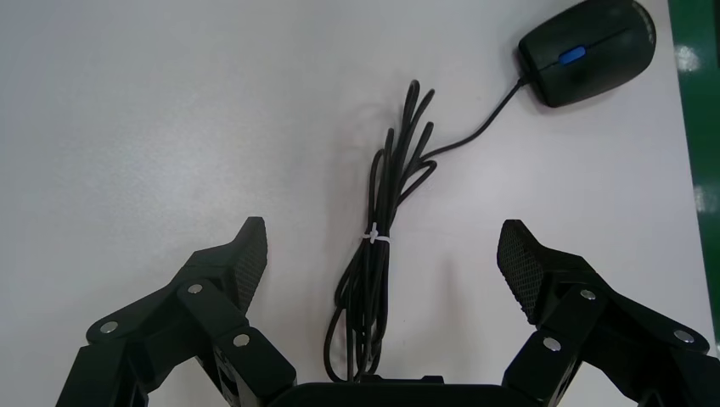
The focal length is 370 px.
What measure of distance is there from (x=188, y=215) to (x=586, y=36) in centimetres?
24.4

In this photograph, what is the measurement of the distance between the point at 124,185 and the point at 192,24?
0.292ft

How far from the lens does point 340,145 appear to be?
201mm

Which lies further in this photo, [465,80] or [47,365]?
[465,80]

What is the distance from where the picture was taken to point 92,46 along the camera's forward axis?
0.177 meters

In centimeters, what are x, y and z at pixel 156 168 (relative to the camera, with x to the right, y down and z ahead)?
(-10.1, -1.9, 18.1)

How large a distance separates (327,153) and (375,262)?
0.208ft

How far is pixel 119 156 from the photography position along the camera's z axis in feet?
0.580

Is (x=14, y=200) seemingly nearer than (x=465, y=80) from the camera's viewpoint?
Yes

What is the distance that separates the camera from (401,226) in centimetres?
20.8

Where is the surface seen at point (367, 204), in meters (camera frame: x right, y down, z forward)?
(0.003, -0.001, 0.202)

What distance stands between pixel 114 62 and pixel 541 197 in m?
0.248

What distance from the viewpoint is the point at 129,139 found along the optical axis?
0.179m

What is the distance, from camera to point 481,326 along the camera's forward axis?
21.4 cm

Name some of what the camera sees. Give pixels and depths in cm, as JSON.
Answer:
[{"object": "black mouse", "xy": [591, 50], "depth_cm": 21.6}]

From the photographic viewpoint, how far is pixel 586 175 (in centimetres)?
24.2

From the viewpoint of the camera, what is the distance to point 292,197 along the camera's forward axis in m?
0.194
